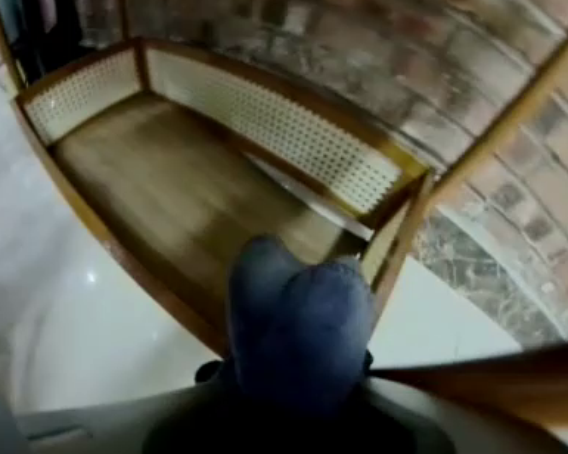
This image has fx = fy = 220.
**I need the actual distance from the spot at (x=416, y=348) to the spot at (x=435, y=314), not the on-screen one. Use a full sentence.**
The vector from the spot at (x=416, y=348) to the spot at (x=435, y=314) has a length of 8.7cm.

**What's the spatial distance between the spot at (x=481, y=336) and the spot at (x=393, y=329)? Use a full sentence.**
distance from the spot at (x=481, y=336) to the spot at (x=393, y=329) is roughly 23.3cm

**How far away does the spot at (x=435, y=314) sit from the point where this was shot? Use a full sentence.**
The photo places the spot at (x=435, y=314) at a depth of 38.0cm.

